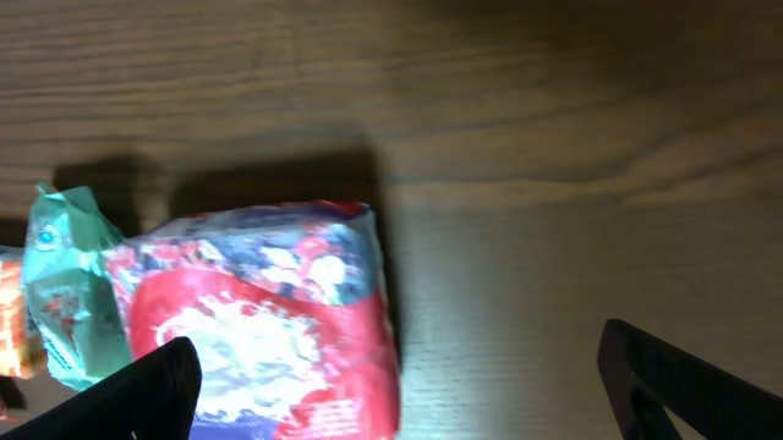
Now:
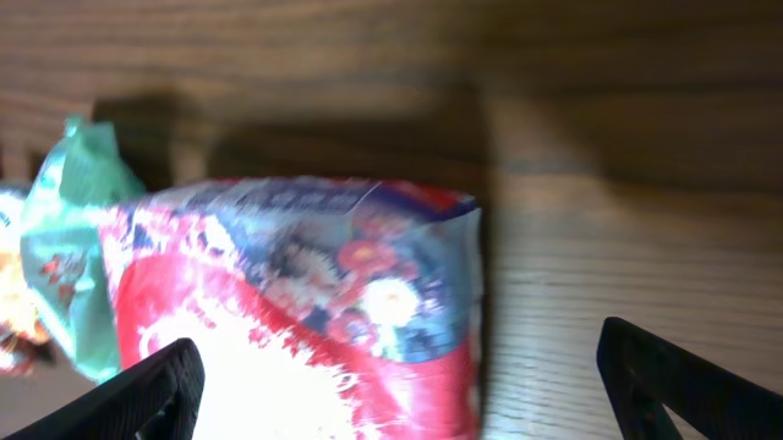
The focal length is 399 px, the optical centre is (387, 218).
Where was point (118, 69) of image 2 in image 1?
[77, 139]
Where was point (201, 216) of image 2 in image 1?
[194, 241]
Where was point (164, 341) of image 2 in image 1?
[175, 332]
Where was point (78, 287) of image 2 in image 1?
[77, 318]
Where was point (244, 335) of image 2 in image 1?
[236, 312]
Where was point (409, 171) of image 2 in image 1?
[326, 192]
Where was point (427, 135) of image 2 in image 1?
[335, 167]
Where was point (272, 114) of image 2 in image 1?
[220, 163]
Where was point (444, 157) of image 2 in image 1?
[348, 180]
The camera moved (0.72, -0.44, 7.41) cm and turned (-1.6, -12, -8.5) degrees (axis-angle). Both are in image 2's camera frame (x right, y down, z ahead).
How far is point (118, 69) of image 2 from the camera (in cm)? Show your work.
Same point in image 1: (77, 139)
Lens distortion: small
Corrected for the turn = (77, 139) rotated by (1.6, 12, 8.5) degrees = (205, 103)
Disparity in x = 205 - 118 = 87 px
Pixels from centre = 205 - 387 = -182 px
Depth = (focal length * move right - pixels from centre * move ahead) / disparity = (399 * 0.72 - (-182) * 7.41) / 87 = (287.28 - (-1348.62)) / 87 = 1635.9 / 87 = 18.8 cm
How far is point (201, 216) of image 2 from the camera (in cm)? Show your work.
Same point in image 1: (194, 241)
Lens distortion: small
Corrected for the turn = (194, 241) rotated by (1.6, 12, 8.5) degrees = (288, 208)
Disparity in x = 288 - 201 = 87 px
Pixels from centre = 288 - 387 = -99 px
Depth = (focal length * move right - pixels from centre * move ahead) / disparity = (399 * 0.72 - (-99) * 7.41) / 87 = (287.28 - (-733.59)) / 87 = 1020.87 / 87 = 11.7 cm
